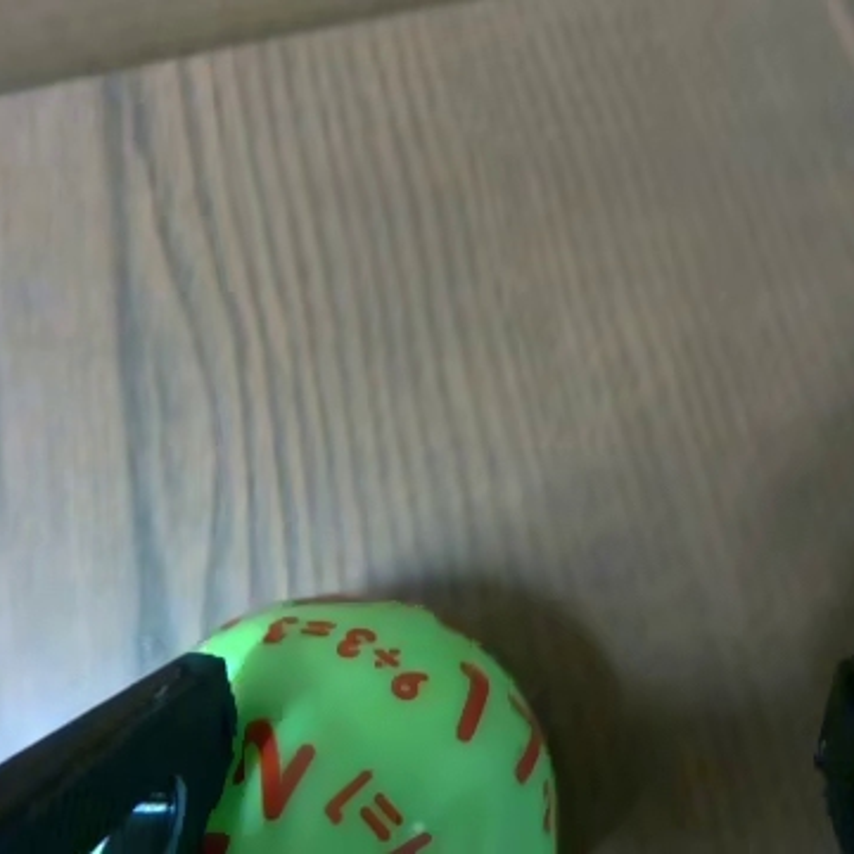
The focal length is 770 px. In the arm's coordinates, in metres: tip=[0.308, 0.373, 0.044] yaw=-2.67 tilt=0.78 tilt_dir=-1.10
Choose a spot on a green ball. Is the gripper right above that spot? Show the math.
Green ball: at (392, 750)
Spot straight below the gripper: (508, 700)
Gap right in the picture ≈ -0.014 m
Gap up in the picture ≈ -0.006 m
Picture right, in the arm's axes = (cos(yaw), sin(yaw)) = (cos(-2.67), sin(-2.67)) = (-0.891, -0.454)
Picture up, in the arm's axes = (-sin(yaw), cos(yaw)) = (0.454, -0.891)
Move = gap right · picture right + gap up · picture up = -0.014 · (-0.891, -0.454) + (-0.006) · (0.454, -0.891) = (0.010, 0.012) m
Goal = tip + move = (0.308, 0.373) + (0.010, 0.012) = (0.318, 0.385) m
Distance to move = √(0.010² + 0.012²) = 0.016 m
Lined up (within 0.02 m)? 0.016 < 0.02, so yes
